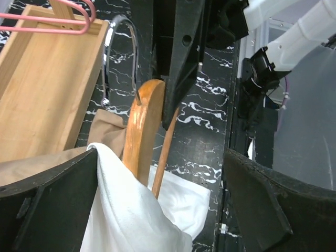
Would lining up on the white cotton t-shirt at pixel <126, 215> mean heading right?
no

